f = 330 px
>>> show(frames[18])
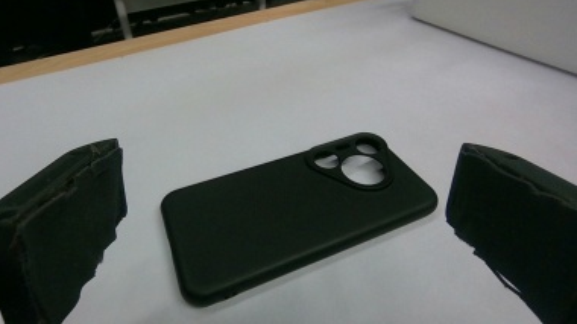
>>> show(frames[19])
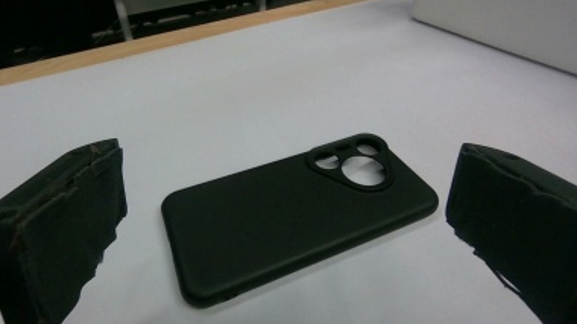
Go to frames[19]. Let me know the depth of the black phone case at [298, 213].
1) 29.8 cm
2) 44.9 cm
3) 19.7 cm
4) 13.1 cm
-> 3
